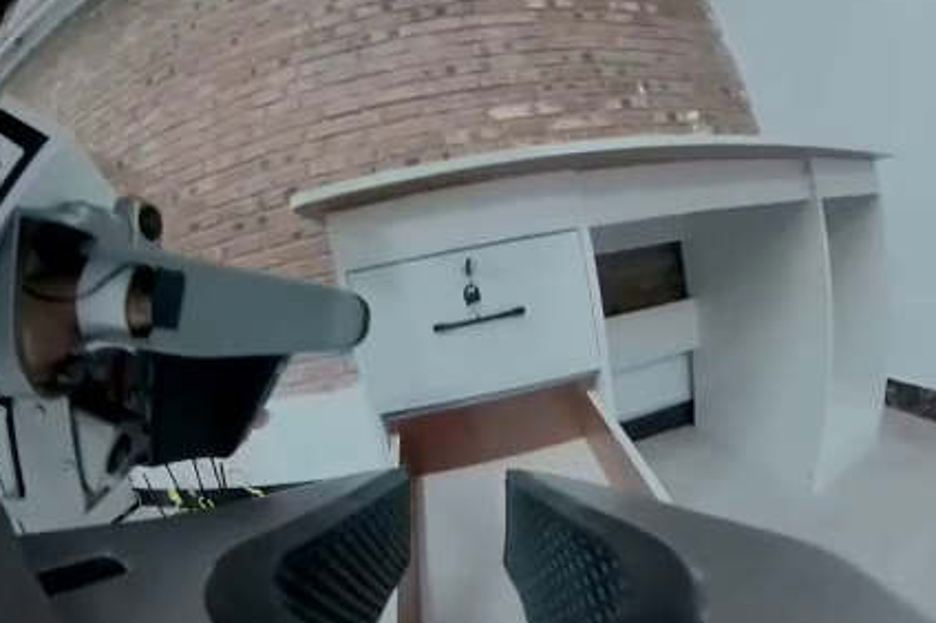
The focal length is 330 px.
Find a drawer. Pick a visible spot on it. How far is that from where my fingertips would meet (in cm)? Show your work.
Where the fingertips would meet: at (438, 469), depth ~ 10.7 cm
Drawer: at (416, 365), depth ~ 41.8 cm
Ahead = object depth - fingertip depth = 41.8 - 10.7 = 31.1 cm
Right of the fingertips ~ -4.8 cm
Down from the fingertips ~ 1.4 cm
Distance = sqrt(ahead**2 + right**2 + down**2) = sqrt(31.1**2 + (-4.8)**2 + 1.4**2) = 31.5 cm
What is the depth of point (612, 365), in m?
0.87
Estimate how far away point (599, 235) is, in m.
0.83
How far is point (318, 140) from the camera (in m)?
0.90
